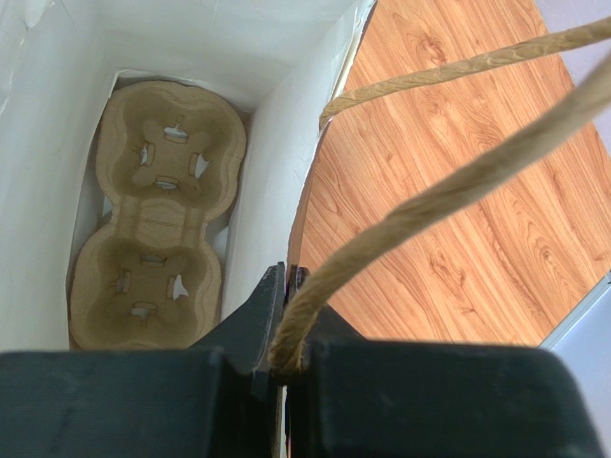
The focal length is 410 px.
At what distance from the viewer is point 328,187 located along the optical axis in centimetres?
40.6

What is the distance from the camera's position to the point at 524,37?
476mm

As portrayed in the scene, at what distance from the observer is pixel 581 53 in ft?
1.57

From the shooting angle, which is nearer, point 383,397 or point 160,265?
point 383,397

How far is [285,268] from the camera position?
140 millimetres

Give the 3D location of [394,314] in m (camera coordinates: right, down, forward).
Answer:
(0.094, 0.091, 0.441)

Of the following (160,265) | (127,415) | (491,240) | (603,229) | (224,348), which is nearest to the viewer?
(127,415)

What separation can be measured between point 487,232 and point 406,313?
13.5 cm

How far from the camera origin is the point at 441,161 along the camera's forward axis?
1.474 feet

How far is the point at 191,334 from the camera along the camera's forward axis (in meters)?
0.28

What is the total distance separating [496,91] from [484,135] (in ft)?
0.17

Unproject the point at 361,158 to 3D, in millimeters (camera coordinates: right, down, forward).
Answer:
(56, -71, 417)

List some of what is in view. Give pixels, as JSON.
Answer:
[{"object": "pulp cup carrier", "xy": [156, 219]}]

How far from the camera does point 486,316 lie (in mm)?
483

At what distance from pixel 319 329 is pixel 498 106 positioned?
46.8 centimetres

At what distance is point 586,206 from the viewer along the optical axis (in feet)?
1.73

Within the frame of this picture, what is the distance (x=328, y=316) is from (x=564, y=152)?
0.53m

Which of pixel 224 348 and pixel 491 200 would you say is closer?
pixel 224 348
